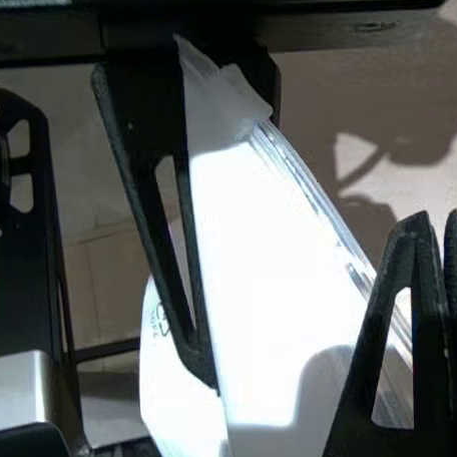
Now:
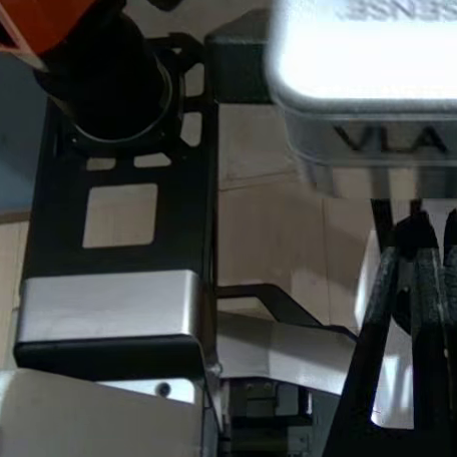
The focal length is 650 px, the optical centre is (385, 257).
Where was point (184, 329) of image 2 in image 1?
[40, 416]
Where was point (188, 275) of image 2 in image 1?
[37, 355]
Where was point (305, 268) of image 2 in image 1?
hidden
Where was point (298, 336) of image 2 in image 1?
hidden
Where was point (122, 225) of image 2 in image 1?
out of view
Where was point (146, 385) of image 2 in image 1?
out of view
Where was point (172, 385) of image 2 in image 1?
out of view
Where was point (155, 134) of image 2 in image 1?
out of view
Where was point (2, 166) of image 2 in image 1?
out of view
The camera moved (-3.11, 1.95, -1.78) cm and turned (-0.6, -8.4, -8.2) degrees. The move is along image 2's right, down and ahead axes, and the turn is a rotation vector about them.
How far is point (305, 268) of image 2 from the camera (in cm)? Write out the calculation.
Same point in image 1: hidden, so can't triangulate
Depth by eye ≈ 114.4 cm
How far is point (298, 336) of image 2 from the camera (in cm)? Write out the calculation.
Same point in image 1: hidden, so can't triangulate
Depth by eye ≈ 86.4 cm
